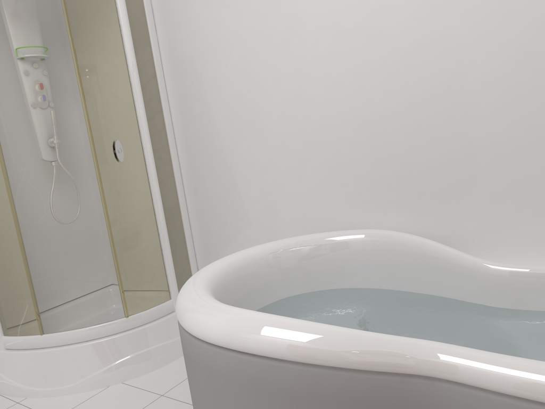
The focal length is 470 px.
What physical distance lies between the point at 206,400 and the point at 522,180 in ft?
4.23

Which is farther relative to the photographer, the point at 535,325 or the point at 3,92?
the point at 3,92

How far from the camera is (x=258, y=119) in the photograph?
2270 millimetres

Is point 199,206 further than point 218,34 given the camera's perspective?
Yes

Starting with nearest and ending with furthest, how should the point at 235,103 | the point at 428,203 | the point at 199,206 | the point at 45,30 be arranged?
the point at 428,203, the point at 235,103, the point at 199,206, the point at 45,30

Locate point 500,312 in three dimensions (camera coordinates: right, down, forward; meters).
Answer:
(0.72, 0.34, 1.50)

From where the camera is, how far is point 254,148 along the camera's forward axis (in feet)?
7.61

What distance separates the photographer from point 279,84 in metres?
2.16

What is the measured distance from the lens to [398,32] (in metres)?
1.81

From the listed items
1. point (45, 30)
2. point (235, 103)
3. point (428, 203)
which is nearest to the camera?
point (428, 203)

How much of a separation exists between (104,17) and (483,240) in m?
1.96

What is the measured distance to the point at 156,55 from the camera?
2522 millimetres

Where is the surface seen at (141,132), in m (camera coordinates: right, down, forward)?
(-0.67, -0.37, 2.39)

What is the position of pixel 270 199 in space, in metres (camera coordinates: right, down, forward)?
(-0.01, -0.02, 2.33)

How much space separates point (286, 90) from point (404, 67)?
0.56m

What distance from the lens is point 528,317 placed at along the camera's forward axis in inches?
56.9

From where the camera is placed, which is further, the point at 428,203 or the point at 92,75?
the point at 92,75

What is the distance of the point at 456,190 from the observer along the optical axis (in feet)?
5.92

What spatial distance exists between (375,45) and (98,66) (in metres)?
1.28

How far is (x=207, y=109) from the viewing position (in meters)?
2.44

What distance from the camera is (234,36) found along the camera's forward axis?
2.25 m

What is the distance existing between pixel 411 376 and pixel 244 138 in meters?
1.53

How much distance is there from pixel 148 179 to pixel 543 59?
1796 mm
